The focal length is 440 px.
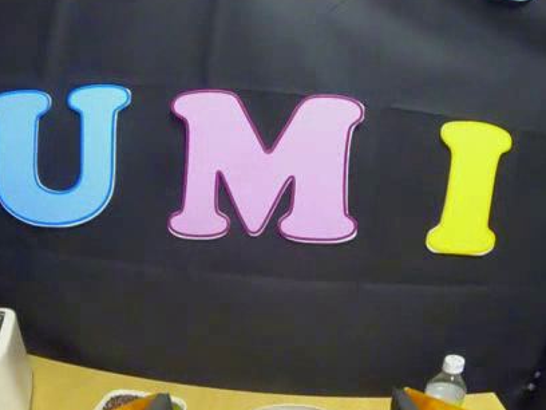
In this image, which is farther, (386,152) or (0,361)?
(386,152)

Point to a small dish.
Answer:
[119, 402]

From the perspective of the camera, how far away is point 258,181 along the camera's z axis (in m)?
0.814

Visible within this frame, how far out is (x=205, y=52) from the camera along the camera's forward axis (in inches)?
31.11

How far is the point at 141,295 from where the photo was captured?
2.705 ft

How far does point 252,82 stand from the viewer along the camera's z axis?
0.798 metres

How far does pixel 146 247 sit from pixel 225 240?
0.155 metres

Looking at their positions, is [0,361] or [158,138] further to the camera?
[158,138]

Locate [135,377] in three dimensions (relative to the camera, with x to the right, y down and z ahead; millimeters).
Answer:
(-294, 415, 834)

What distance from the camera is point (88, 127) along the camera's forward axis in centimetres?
79.2

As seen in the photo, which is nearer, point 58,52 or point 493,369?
point 58,52

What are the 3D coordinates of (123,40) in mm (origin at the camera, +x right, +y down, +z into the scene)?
(-296, -375, 782)

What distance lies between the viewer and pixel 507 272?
847 millimetres

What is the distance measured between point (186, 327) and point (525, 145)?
2.714 feet

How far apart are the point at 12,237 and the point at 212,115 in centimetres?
51.0

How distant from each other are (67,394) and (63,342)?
0.181 meters

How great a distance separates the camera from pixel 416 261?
0.836 meters

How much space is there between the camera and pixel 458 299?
0.846 m

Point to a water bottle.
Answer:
[446, 378]
